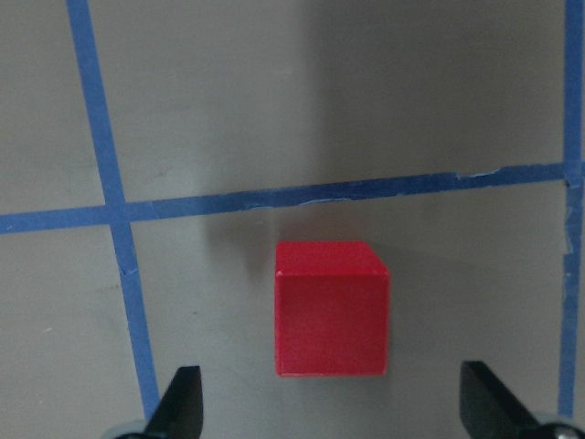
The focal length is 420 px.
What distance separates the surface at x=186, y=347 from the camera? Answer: approximately 23.1 cm
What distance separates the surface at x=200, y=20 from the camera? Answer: approximately 19.9 cm
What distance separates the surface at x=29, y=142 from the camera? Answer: approximately 20.6 cm
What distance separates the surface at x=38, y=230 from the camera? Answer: approximately 21.5 cm
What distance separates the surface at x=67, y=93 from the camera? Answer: approximately 20.2 cm
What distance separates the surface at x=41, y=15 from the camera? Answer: approximately 19.5 cm
